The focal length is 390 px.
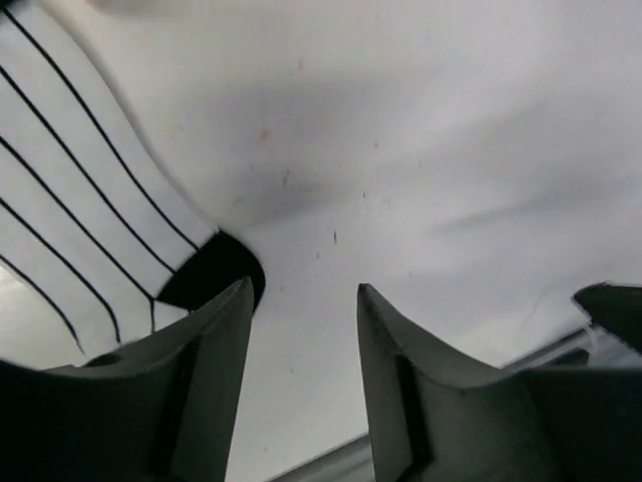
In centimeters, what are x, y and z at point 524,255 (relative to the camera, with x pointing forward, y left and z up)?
(35.0, -18.4, -1.1)

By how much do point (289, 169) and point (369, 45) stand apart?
8.4 centimetres

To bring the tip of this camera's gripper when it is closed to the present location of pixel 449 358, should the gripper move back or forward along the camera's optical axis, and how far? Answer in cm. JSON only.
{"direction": "back", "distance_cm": 7.1}

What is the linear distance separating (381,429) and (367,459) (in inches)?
11.34

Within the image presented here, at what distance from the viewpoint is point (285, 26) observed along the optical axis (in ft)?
0.652

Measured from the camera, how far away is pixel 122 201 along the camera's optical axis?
0.622 feet

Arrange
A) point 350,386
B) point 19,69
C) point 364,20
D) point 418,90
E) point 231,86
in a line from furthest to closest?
point 350,386
point 418,90
point 364,20
point 231,86
point 19,69

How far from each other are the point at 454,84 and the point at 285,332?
0.198 meters

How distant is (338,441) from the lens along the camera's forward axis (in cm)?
31.6

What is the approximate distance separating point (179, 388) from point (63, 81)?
0.157m

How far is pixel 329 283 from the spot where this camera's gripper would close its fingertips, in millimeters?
114

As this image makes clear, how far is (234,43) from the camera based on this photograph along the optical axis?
0.191m

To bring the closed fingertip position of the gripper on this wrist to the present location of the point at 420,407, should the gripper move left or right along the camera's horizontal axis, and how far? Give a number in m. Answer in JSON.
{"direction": "right", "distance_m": 0.020}

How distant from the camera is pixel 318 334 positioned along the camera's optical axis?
0.272 metres

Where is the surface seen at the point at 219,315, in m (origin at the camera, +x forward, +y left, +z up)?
(0.104, 0.026, -0.019)

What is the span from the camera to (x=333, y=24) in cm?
21.0

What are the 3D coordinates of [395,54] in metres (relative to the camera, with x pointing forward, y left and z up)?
(0.231, -0.045, 0.112)

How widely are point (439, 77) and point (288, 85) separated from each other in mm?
105

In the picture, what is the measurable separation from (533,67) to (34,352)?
362 mm

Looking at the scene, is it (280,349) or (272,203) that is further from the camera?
(280,349)

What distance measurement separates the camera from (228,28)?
0.187 metres

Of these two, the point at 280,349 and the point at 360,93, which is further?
the point at 280,349

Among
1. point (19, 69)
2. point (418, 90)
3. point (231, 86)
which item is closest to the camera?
point (19, 69)

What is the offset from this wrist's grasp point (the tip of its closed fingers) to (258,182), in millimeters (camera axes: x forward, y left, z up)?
(69, 28, 52)

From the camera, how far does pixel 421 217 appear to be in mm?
281

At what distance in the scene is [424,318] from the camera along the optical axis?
31.6 cm

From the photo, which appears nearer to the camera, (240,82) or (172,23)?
(172,23)
